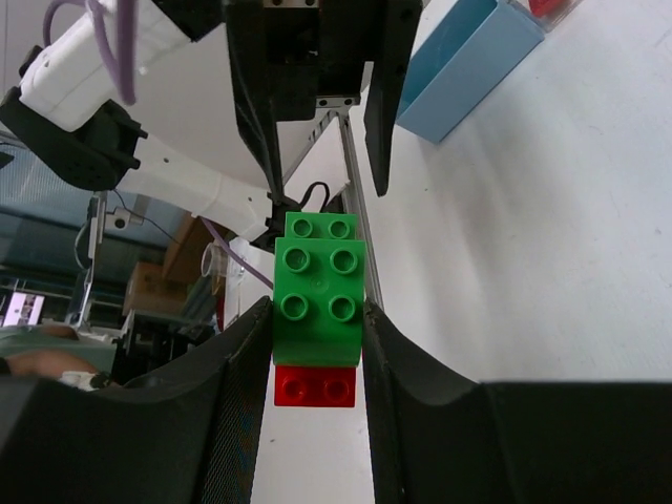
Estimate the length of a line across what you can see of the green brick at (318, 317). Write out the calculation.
Physical span ≈ 4.8 cm
Edge pixels: (317, 366), (320, 240)
Apparent span = √((320 - 317)² + (366 - 240)²) = 126 px
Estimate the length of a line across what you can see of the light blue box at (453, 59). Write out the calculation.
Physical span ≈ 10.0 cm
Edge pixels: (430, 36), (487, 93)
Apparent span = √((487 - 430)² + (93 - 36)²) = 81 px
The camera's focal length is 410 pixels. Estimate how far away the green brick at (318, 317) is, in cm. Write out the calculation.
Depth = focal length · physical span / apparent span = 410 · 4.8 / 126 = 15.6 cm
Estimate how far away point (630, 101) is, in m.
0.340
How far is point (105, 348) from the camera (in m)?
2.011
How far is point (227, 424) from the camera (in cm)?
8.2
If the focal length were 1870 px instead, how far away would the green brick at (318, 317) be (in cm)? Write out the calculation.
Depth = focal length · physical span / apparent span = 1870 · 4.8 / 126 = 71.2 cm
